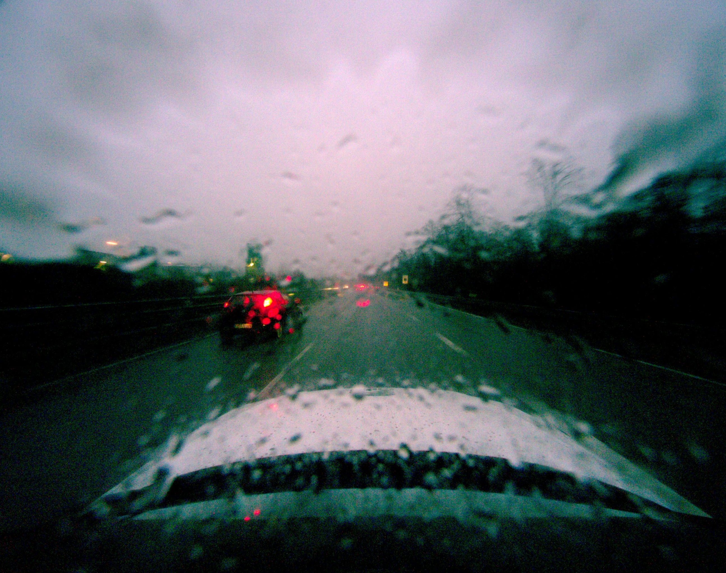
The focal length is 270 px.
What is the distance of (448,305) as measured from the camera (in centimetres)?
2160

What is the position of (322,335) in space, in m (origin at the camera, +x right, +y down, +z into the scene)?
(-1.42, 1.56, 8.43)

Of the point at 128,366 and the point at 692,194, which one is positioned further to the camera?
the point at 692,194

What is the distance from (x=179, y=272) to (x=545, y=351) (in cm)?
3421

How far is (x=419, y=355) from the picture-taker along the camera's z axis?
593 centimetres

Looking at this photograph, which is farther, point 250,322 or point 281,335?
point 281,335

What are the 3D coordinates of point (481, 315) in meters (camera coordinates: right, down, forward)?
(6.02, 1.58, 14.43)

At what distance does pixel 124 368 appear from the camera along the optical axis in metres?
4.97

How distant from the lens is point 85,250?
2308cm

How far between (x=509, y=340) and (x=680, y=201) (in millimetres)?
40825

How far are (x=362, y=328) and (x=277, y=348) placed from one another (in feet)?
12.7

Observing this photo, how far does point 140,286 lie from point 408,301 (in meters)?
47.5

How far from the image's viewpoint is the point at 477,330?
9.48 meters

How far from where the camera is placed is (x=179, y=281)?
29.2m

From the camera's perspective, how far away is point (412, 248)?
61.1 m

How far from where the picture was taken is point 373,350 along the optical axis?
21.4 ft

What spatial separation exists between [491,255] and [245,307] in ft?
97.7

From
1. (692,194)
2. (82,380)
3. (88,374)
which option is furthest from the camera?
(692,194)

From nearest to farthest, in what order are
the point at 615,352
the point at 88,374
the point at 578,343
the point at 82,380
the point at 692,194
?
the point at 82,380
the point at 88,374
the point at 615,352
the point at 578,343
the point at 692,194

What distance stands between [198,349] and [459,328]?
25.6 ft

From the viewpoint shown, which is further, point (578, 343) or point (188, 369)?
point (578, 343)

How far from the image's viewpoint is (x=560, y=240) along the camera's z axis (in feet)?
47.2

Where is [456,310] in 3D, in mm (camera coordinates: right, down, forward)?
(5718, 1594, 17452)
